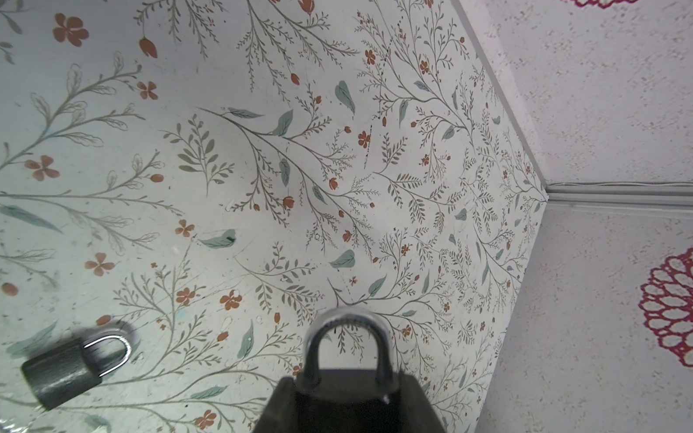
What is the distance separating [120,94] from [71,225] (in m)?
0.085

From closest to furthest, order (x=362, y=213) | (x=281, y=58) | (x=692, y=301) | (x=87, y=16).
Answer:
1. (x=87, y=16)
2. (x=281, y=58)
3. (x=362, y=213)
4. (x=692, y=301)

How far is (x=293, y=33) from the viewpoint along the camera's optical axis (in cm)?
26.7

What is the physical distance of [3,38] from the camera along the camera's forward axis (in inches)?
6.55

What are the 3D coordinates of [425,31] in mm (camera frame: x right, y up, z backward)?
(99, 216, -370)

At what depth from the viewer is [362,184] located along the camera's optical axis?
0.327 metres

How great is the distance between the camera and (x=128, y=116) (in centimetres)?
20.2

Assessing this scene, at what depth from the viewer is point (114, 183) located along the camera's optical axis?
0.656 feet

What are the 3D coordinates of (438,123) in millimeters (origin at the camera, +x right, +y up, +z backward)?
(125, 118, -400)

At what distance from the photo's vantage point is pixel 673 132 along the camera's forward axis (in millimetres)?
456

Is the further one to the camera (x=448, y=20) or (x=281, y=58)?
(x=448, y=20)

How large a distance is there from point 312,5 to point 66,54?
0.624 feet

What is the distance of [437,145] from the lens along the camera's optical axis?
0.402 metres

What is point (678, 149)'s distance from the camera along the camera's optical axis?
0.476 metres

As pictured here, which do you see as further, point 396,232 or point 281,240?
point 396,232

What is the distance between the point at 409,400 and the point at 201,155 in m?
0.219

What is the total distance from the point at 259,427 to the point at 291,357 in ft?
0.791
